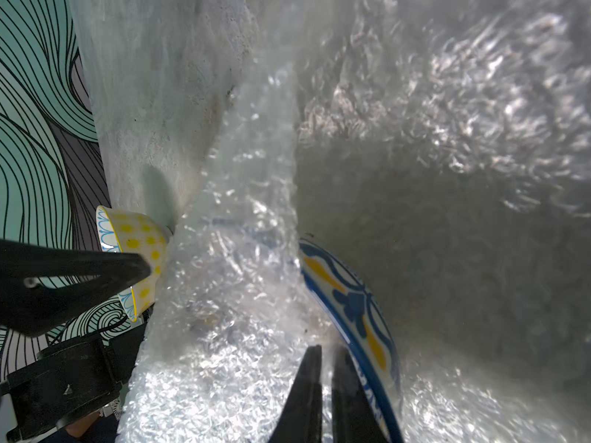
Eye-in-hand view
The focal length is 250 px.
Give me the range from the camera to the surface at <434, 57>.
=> 7.8 cm
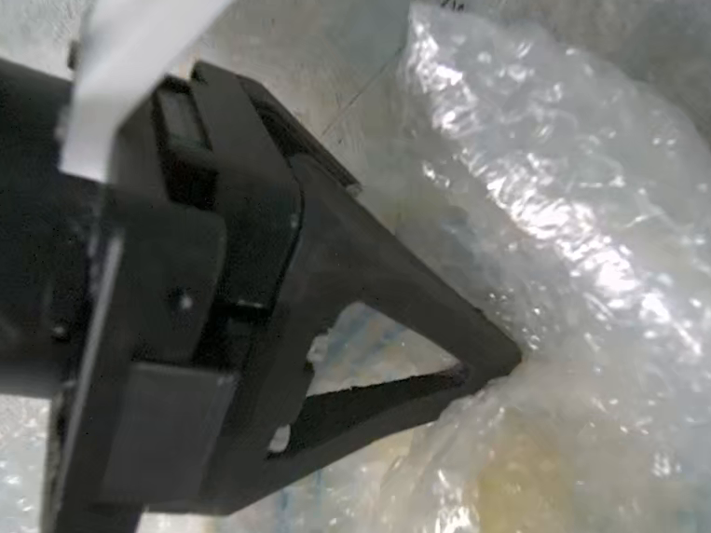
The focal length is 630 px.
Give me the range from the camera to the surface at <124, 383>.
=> 8.9 cm
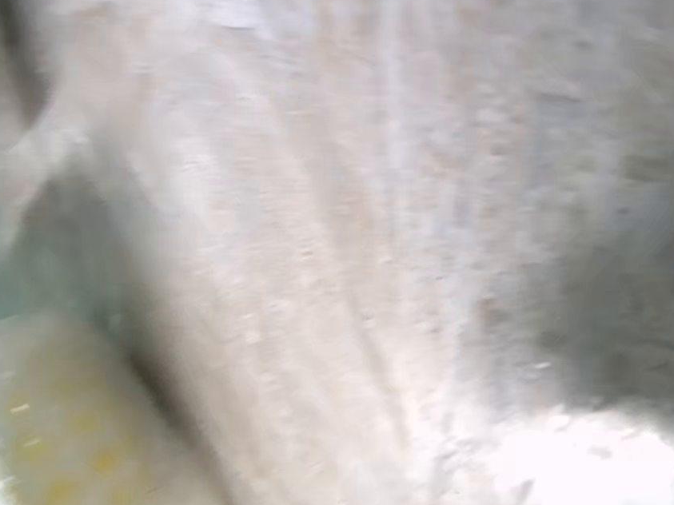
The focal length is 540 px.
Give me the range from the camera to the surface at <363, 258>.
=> 13.4 cm
